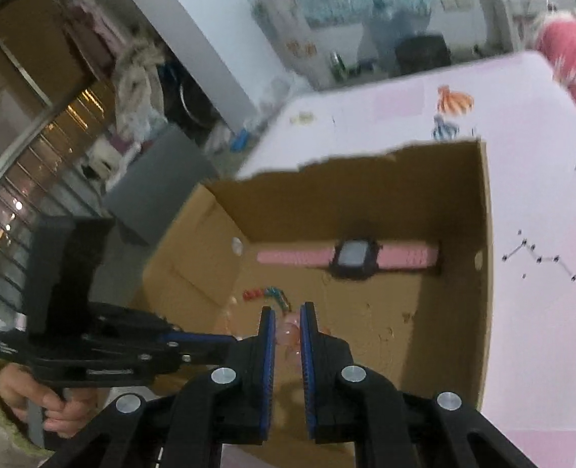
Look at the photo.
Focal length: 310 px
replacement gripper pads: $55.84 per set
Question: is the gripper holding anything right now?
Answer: no clear sign of anything held

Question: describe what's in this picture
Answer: A black gripper is over an open cardboard box holding a pink-strapped watch and a small beaded item, on a pale table with other small trinkets and a cluttered room behind.

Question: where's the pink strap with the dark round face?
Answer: inside the open cardboard box

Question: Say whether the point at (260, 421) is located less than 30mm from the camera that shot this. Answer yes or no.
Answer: No

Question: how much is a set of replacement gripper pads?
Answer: A set of replacement gripper pads costs $55.84.

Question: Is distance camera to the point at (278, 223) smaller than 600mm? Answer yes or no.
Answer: Yes

